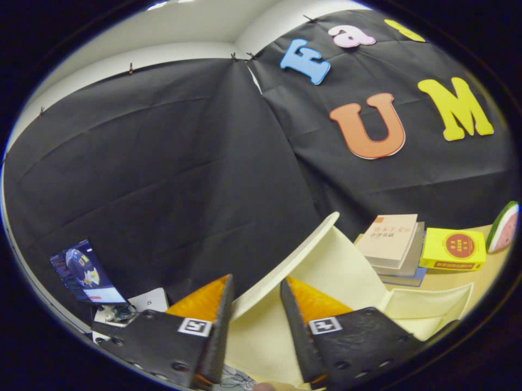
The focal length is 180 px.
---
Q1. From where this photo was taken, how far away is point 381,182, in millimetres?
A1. 655 mm.

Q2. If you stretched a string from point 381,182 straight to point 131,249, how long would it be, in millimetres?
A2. 1202 mm.

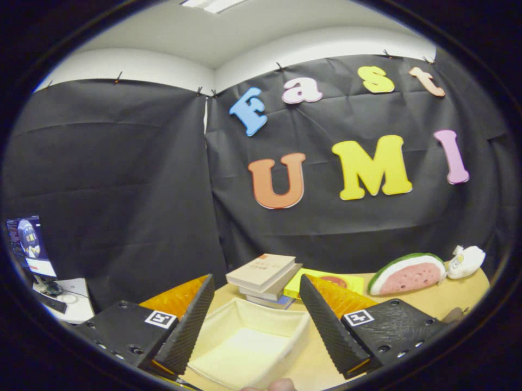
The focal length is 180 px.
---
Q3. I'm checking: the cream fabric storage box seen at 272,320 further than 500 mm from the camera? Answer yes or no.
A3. No.

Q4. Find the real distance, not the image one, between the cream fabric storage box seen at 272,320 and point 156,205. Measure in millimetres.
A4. 863 mm.

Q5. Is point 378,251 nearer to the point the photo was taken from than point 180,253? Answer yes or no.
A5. Yes.

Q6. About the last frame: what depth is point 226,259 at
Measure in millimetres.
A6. 1104 mm.

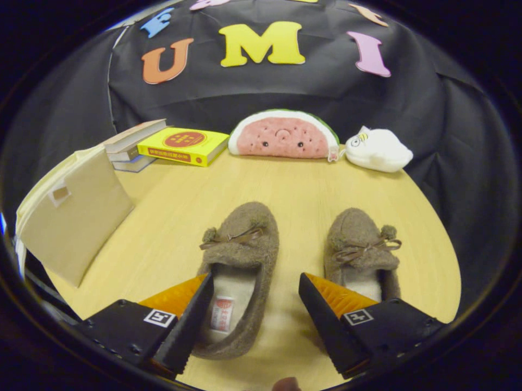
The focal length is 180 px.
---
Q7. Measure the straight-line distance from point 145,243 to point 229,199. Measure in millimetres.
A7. 194 mm.

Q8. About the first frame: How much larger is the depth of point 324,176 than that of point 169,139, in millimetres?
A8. 198 mm.

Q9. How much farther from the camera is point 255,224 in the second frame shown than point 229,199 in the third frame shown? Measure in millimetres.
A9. 644 mm.

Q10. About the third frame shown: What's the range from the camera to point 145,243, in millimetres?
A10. 250 mm.

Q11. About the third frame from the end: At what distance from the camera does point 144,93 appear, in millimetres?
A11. 585 mm.

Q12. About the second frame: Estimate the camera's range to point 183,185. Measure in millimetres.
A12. 980 mm.

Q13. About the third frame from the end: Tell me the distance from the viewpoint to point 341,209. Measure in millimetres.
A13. 879 mm.

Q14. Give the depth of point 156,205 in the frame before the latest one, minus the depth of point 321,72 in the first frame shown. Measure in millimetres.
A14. 222 mm.

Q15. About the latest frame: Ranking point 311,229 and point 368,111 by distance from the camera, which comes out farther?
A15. Point 368,111.

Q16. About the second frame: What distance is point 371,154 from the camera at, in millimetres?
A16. 681 mm.

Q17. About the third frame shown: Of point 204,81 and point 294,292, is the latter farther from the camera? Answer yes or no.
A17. No.

